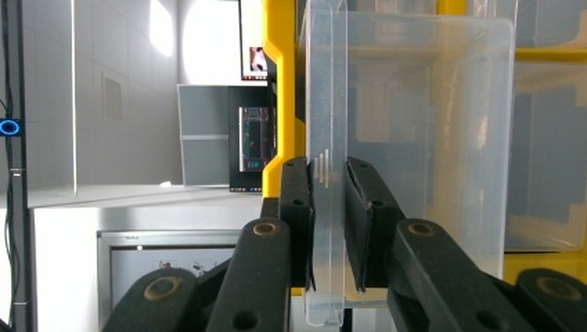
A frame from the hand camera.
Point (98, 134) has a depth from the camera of 254.1 centimeters.
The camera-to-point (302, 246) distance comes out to 7.9 centimeters.
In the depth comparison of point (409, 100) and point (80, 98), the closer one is point (409, 100).
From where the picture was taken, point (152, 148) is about 325.3 centimeters away.
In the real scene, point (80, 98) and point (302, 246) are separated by 292.4 centimeters, point to point.
